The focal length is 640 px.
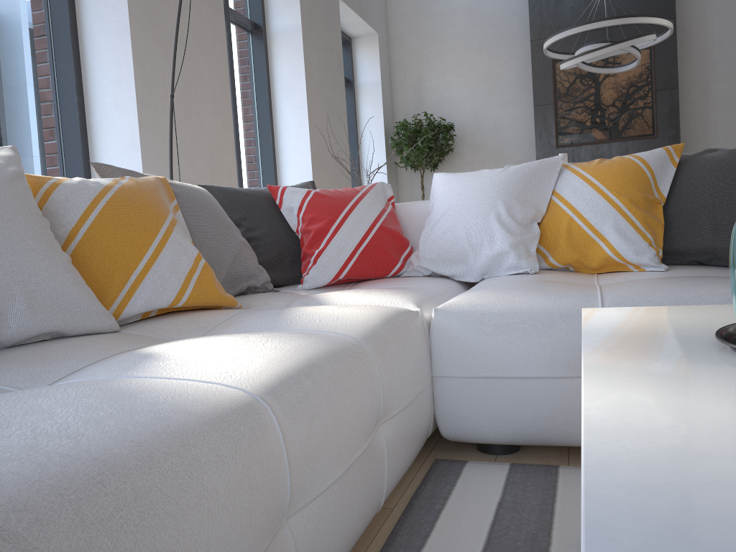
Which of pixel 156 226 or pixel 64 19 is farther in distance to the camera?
pixel 64 19

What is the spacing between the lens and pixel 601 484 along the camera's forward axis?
38 cm

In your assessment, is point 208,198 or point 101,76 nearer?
point 208,198

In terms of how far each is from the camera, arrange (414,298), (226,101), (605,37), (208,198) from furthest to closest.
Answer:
(605,37)
(226,101)
(208,198)
(414,298)

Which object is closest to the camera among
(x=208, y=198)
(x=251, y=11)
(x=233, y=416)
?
(x=233, y=416)

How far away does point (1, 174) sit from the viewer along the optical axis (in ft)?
4.28

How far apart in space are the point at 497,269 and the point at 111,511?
174cm

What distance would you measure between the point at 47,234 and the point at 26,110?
7.89 feet

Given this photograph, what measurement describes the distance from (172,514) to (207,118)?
3.74 metres

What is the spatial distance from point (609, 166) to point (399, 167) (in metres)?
6.13

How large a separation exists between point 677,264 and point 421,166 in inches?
221

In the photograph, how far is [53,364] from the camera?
3.52ft

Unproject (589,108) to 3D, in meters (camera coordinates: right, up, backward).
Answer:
(2.46, 1.85, -7.06)

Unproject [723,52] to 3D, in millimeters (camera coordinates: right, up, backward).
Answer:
(3850, 2417, -6904)

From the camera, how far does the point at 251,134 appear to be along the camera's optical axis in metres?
5.53

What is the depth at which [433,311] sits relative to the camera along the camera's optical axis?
64.1 inches

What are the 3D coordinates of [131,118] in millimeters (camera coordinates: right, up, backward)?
(-1269, 845, -3415)

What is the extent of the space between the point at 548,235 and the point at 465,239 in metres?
0.27

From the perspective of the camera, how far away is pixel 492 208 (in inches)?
85.5

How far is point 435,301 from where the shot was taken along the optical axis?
5.99ft

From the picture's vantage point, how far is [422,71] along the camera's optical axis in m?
7.96

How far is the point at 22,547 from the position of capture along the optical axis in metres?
0.47

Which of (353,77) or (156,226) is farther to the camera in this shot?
(353,77)
